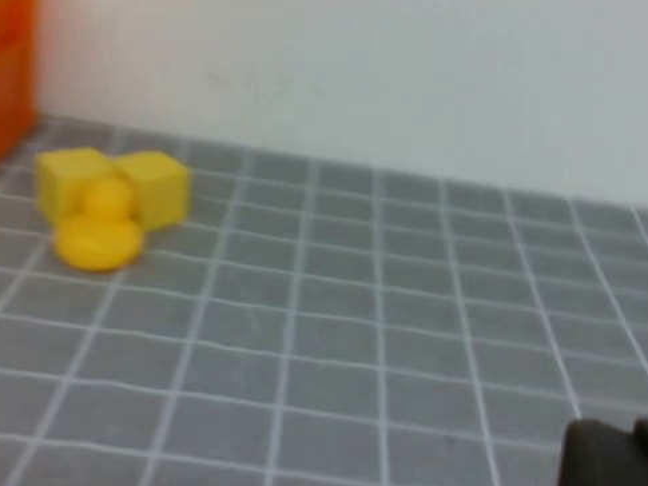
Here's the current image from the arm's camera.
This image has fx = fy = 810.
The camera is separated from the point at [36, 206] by 0.485 m.
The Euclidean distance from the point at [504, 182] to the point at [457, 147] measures 0.047 m.
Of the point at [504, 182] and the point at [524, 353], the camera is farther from the point at [504, 182].
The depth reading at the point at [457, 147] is 0.609 m.
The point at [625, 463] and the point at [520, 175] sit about 0.540 m from each other.
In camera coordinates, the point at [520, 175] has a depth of 0.622 m.
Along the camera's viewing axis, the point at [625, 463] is 0.100 m out.
